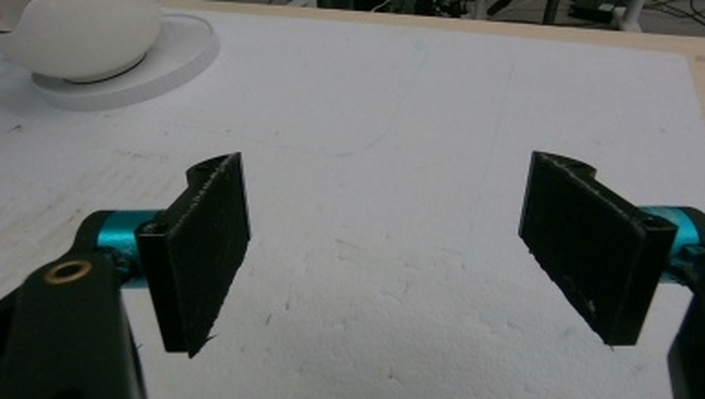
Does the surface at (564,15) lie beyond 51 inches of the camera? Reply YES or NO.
YES
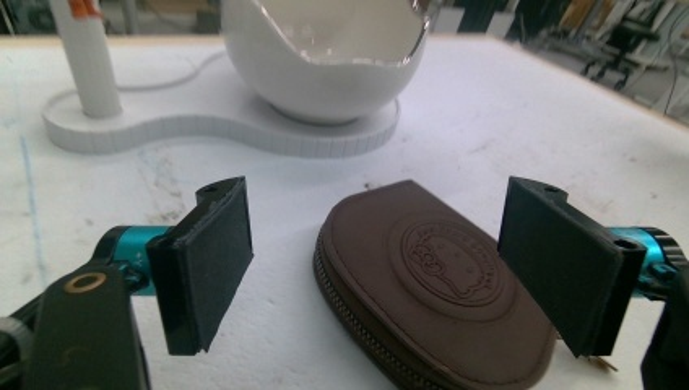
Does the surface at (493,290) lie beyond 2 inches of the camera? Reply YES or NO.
YES
